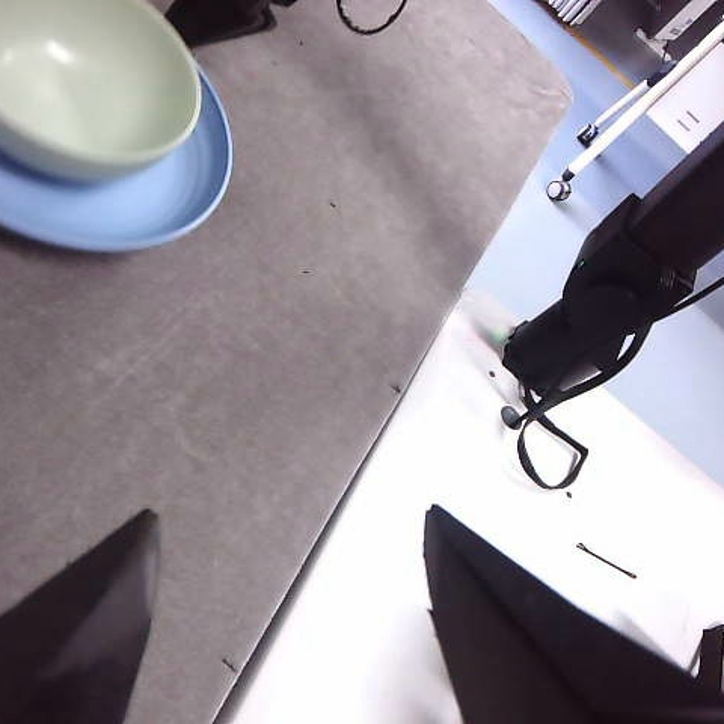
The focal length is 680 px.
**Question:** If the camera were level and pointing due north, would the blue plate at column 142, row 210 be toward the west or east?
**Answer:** west

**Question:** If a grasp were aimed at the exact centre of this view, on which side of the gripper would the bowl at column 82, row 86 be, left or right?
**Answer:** left

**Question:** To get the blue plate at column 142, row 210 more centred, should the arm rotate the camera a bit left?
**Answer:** yes

